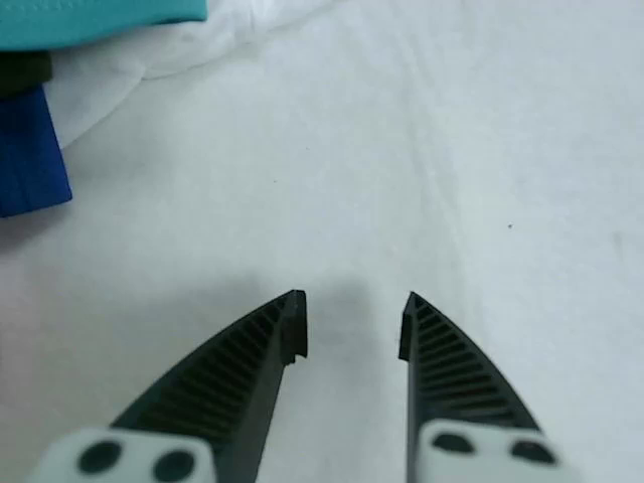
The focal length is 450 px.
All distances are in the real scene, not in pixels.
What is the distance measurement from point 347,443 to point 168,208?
0.089 m

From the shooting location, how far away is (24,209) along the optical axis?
135 mm

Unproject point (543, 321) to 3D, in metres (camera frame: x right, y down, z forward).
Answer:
(0.066, 0.025, 0.143)

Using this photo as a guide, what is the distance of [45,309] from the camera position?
13.4 centimetres

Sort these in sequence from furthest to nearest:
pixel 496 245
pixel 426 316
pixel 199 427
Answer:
1. pixel 496 245
2. pixel 426 316
3. pixel 199 427

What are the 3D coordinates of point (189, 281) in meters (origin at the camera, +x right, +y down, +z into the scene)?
(-0.043, 0.012, 0.138)

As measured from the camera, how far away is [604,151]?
0.150m

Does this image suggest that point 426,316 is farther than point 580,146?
No

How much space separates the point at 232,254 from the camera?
140 millimetres

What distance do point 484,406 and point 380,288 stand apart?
57 mm

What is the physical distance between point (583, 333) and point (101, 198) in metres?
0.155

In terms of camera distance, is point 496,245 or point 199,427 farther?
point 496,245

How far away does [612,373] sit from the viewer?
14.2cm

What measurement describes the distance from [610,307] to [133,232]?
15.1cm

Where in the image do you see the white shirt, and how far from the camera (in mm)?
[182, 51], 142 mm

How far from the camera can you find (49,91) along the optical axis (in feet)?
0.462

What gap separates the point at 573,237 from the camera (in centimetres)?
14.6

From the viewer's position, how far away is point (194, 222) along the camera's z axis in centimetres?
14.0
